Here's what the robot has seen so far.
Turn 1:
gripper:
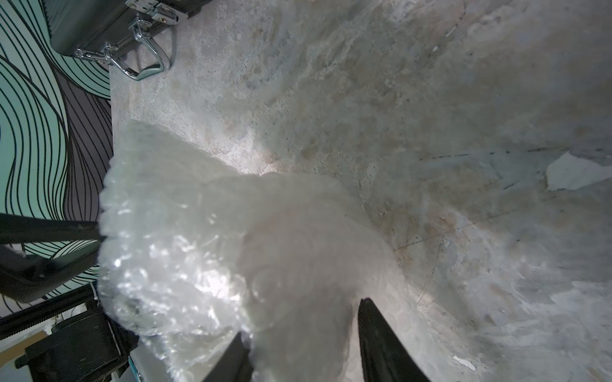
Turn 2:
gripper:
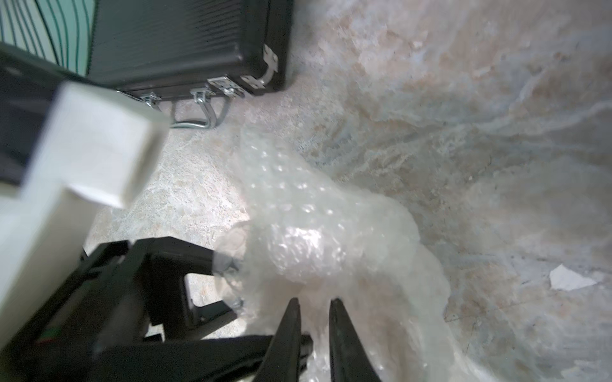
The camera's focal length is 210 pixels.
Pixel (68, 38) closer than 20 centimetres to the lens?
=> No.
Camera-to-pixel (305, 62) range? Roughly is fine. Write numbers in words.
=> Twenty-three centimetres.
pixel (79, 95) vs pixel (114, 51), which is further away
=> Pixel (114, 51).
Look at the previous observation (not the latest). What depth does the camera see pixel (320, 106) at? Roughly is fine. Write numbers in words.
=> Fifteen centimetres.
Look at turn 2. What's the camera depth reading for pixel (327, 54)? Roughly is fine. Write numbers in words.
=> Twenty-two centimetres.
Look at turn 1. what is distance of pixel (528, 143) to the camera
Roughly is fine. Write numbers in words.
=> Ten centimetres.
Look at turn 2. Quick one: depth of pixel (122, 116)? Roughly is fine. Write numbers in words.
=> Six centimetres.
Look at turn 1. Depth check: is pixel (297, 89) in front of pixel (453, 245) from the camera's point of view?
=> No.
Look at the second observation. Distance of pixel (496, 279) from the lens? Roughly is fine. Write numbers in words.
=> Fifteen centimetres.
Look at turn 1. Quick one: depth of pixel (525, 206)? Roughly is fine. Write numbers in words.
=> Ten centimetres.
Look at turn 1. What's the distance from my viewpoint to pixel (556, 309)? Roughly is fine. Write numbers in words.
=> Ten centimetres.
